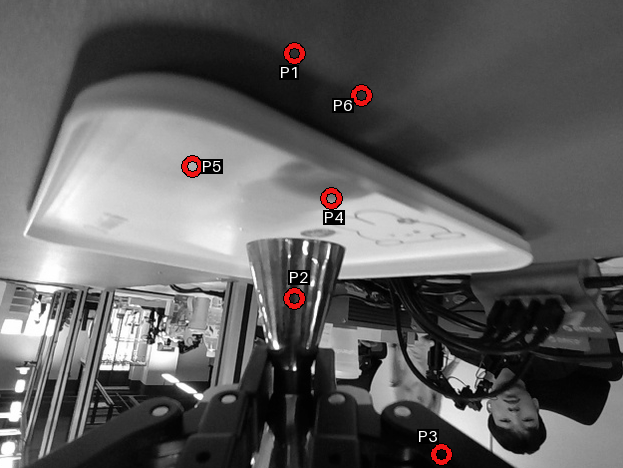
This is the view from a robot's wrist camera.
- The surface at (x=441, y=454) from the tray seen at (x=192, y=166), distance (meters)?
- 0.124 meters
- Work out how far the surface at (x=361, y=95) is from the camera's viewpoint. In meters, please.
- 0.099 meters
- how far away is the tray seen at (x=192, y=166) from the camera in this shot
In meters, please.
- 0.149 meters
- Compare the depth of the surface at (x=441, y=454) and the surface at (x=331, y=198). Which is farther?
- The surface at (x=331, y=198)
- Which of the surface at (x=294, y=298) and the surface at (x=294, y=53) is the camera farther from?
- The surface at (x=294, y=298)
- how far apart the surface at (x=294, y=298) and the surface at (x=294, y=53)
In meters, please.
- 0.081 meters
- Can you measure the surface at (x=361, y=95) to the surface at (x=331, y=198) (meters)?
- 0.073 meters
